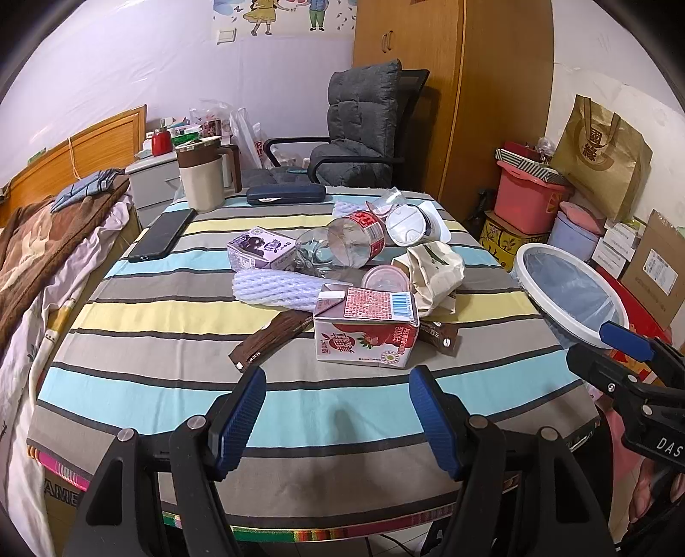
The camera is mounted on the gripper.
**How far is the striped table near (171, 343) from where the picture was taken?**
20.3 centimeters

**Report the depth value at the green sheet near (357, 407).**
not in this picture

